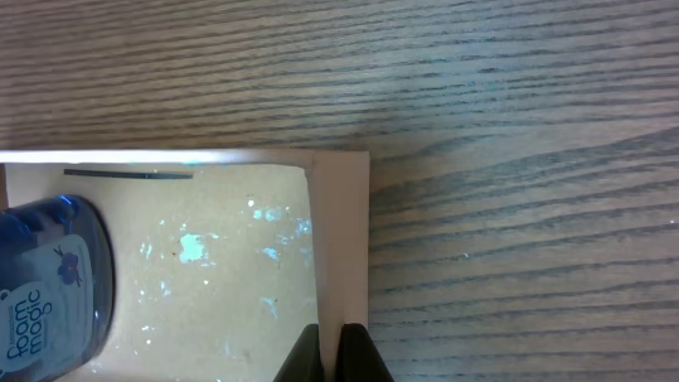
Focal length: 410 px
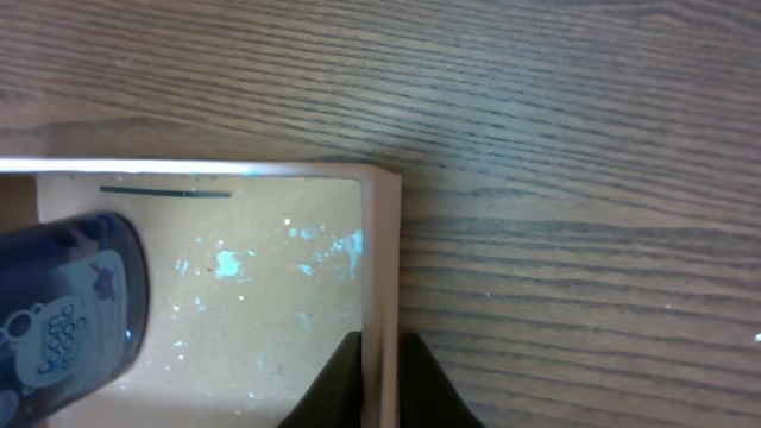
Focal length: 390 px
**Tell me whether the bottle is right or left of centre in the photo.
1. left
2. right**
1

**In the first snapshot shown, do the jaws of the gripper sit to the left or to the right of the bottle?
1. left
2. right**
2

